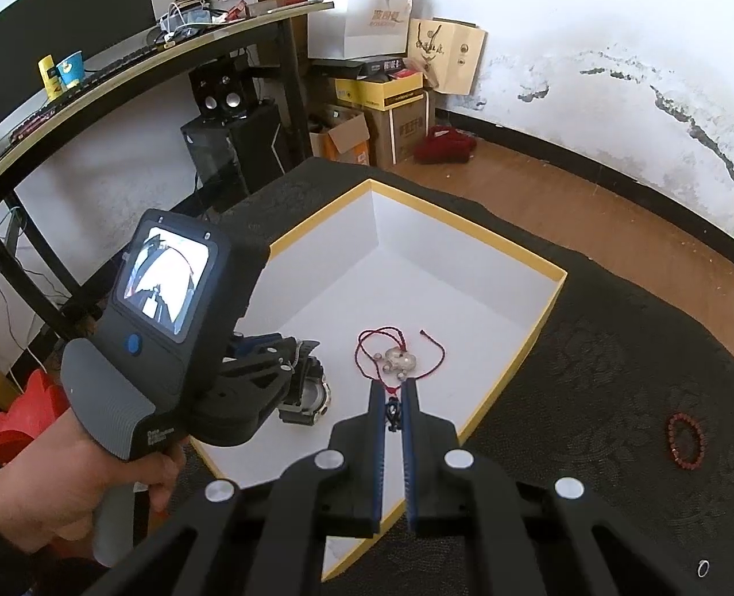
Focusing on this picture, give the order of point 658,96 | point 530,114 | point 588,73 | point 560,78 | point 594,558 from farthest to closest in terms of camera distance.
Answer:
point 530,114 > point 560,78 > point 588,73 > point 658,96 > point 594,558

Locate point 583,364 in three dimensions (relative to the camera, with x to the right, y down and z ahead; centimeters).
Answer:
(23.6, 7.3, 32.9)

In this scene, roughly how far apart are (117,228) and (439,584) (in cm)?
147.7

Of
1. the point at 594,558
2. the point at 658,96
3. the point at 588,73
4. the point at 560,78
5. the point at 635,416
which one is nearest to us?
the point at 594,558

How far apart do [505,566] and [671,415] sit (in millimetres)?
394

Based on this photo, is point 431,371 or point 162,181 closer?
point 431,371

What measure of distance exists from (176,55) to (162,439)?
77.6cm

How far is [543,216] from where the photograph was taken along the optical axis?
116.9 centimetres

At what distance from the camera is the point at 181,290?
5.64 inches

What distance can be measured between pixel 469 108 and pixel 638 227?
961mm

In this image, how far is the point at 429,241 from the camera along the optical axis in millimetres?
385

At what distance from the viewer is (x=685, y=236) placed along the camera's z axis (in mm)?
1031

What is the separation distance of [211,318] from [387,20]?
1.455 metres

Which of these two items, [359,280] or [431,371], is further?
[359,280]

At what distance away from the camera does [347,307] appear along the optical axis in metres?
0.412

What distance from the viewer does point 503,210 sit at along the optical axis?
1.209 meters

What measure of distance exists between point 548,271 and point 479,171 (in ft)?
4.104

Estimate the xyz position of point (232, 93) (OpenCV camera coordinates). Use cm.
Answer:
(-43.4, -64.3, 91.9)

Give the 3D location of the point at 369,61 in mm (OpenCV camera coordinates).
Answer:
(-7, -853, 1063)

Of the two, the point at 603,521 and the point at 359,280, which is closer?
the point at 603,521

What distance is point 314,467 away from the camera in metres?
0.076

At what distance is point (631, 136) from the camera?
101.8 cm

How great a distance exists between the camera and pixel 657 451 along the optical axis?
249 mm
